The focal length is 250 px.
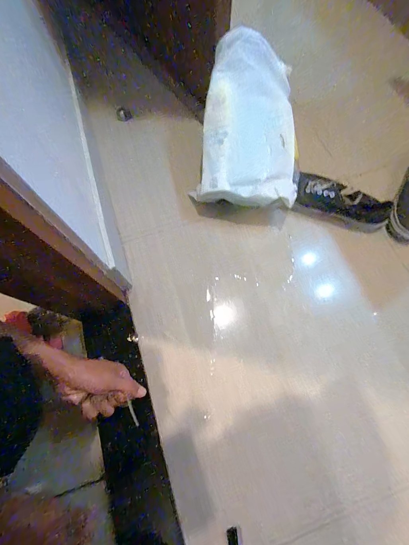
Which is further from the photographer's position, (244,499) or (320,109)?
(320,109)

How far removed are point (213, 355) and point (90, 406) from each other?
23.5 centimetres

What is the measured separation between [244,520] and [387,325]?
1.711ft

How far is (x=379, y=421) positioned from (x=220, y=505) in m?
0.367

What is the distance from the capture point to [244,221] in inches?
23.24

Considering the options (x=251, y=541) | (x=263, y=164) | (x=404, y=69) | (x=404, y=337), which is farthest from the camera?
(x=404, y=69)

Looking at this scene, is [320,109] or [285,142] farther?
[320,109]

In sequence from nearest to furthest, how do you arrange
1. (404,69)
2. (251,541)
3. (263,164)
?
1. (251,541)
2. (263,164)
3. (404,69)

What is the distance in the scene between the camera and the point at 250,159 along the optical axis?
0.528 m

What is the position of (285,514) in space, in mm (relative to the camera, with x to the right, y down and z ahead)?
(132, 397, 403)

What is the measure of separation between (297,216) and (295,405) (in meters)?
0.415

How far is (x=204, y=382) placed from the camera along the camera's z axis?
0.484 meters

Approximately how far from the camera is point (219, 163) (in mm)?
529

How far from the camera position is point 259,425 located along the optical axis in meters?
0.464

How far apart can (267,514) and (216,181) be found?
609 millimetres

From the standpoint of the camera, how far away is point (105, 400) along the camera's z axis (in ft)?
1.207

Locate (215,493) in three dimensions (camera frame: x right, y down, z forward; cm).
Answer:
(1.8, 37.8, 42.1)

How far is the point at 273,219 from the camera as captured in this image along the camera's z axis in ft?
1.947

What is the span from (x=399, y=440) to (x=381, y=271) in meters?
0.367

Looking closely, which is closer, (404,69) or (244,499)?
(244,499)

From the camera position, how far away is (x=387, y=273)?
0.616 meters

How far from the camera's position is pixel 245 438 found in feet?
1.498

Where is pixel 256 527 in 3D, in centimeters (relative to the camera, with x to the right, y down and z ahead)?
(8.4, 41.2, 39.8)
